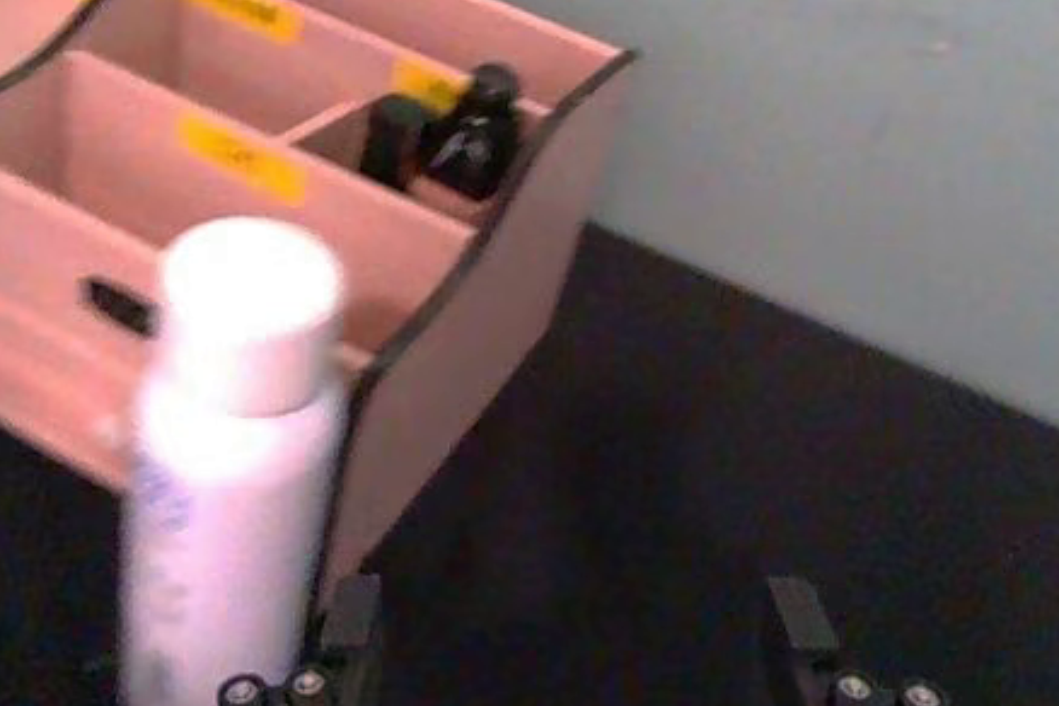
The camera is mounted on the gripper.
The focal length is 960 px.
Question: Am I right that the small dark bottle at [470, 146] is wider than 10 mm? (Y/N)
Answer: Y

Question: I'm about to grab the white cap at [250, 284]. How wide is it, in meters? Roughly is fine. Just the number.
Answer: 0.03

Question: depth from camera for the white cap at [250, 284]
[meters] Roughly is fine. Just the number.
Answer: 0.18

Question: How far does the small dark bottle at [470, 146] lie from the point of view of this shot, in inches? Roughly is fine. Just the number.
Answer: 12

